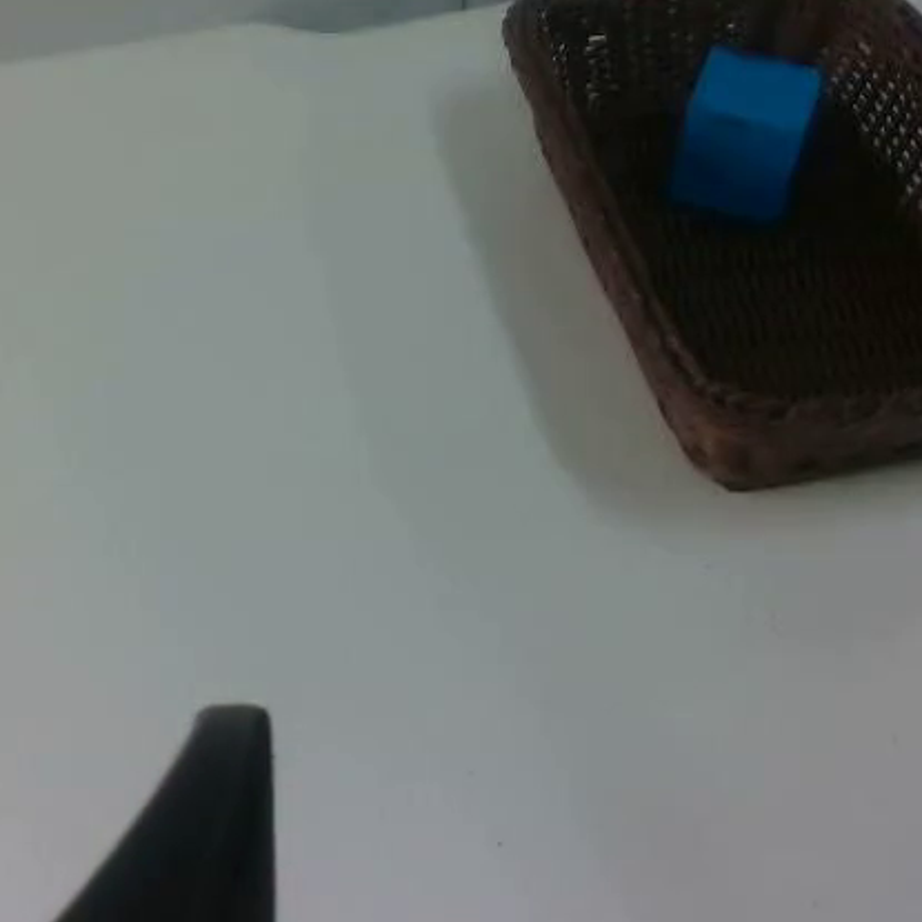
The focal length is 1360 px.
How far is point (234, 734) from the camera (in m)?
0.138
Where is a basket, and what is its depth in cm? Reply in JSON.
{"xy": [769, 314], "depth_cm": 58.3}
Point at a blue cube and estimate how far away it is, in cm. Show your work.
Position in the image: (747, 132)
Edge pixels: (724, 215), (766, 56)
Size in pixels = √((766 - 724)² + (215 - 56)²) = 164 px
Real size ≈ 7.1 cm
Depth = focal length · real size / size in pixels = 1360 · 7.1 / 164 = 58.9 cm
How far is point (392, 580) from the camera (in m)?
0.502
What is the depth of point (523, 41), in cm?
62.1
